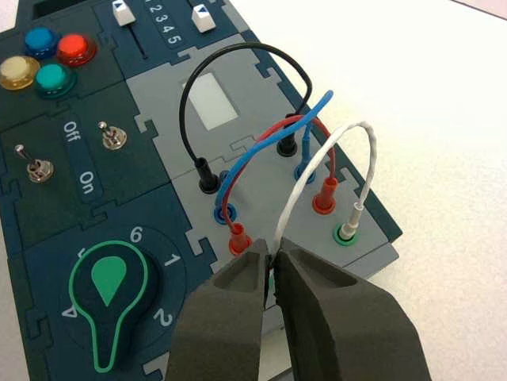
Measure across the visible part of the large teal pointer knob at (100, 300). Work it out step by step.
Physical span ≈ 4.0 cm
Opposite edges: (69, 283), (137, 320)
Span in the image = √((137 - 69)² + (320 - 283)²) = 77 px
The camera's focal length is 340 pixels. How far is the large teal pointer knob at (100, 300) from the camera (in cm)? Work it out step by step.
Depth = focal length · physical span / span in the image = 340 · 4.0 / 77 = 17.7 cm
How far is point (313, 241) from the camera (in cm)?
19.7
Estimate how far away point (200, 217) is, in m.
0.207
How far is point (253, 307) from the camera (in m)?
0.078
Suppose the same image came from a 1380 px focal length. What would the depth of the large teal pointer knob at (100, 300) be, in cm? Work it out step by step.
Depth = focal length · physical span / span in the image = 1380 · 4.0 / 77 = 71.7 cm
